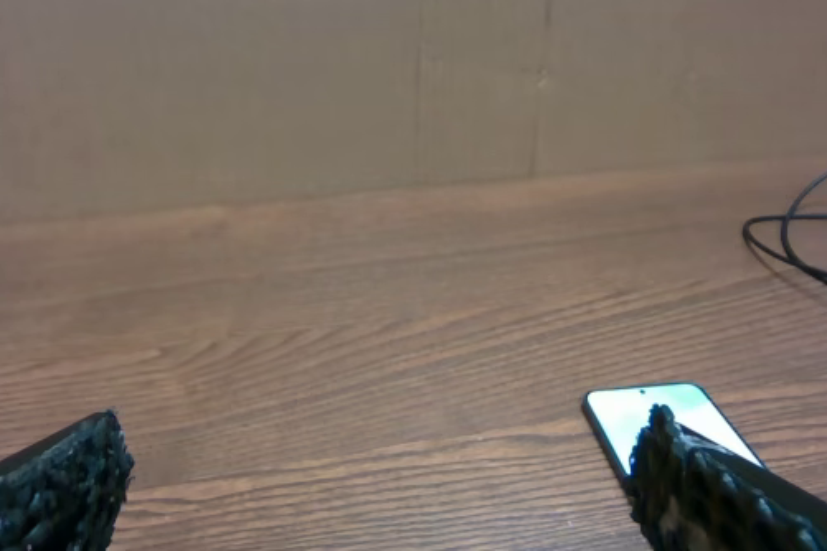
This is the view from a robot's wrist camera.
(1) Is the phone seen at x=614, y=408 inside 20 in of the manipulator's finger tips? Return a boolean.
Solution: true
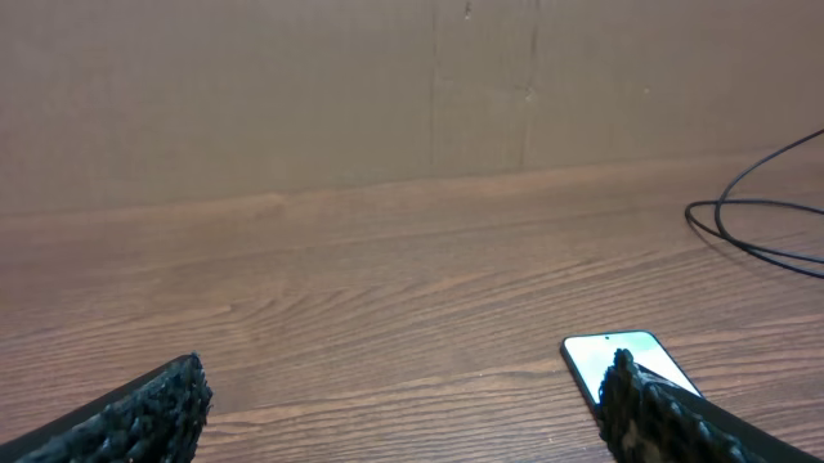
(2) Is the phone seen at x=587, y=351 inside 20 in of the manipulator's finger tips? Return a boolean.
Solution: true
